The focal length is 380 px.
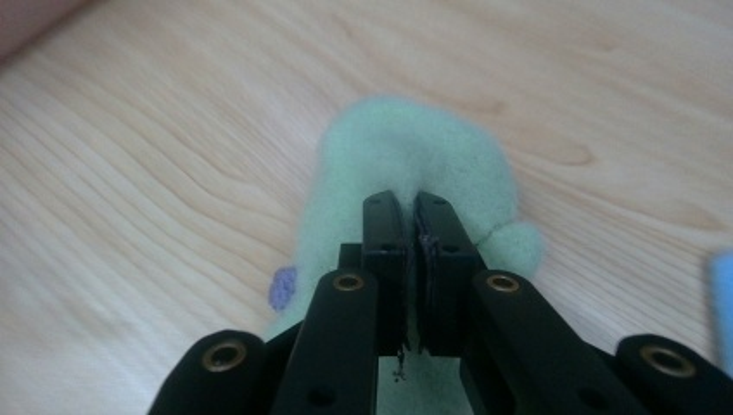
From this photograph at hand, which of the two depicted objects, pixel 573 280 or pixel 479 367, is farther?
pixel 573 280

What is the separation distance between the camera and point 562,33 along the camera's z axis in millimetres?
184

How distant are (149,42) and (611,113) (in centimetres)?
22.2

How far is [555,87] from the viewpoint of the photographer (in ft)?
0.559

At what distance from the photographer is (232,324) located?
13.2cm

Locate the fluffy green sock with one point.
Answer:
(407, 142)

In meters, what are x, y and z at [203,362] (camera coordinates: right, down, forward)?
(-0.022, 0.021, 0.051)

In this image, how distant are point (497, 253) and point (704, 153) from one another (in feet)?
0.369

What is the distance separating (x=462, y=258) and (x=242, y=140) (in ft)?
0.404

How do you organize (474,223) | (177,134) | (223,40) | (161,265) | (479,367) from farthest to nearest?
(223,40)
(177,134)
(161,265)
(474,223)
(479,367)

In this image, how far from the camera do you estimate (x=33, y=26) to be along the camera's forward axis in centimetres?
18.3

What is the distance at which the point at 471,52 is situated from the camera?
18.0 centimetres

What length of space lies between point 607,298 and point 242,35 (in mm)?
198

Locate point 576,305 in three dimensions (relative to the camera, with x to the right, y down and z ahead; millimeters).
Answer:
(74, 34, 131)

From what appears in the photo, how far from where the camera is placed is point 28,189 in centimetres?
15.6

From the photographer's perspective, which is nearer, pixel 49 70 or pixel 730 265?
pixel 730 265

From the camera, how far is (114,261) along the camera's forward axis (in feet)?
0.466

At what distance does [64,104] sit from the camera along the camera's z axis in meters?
0.174
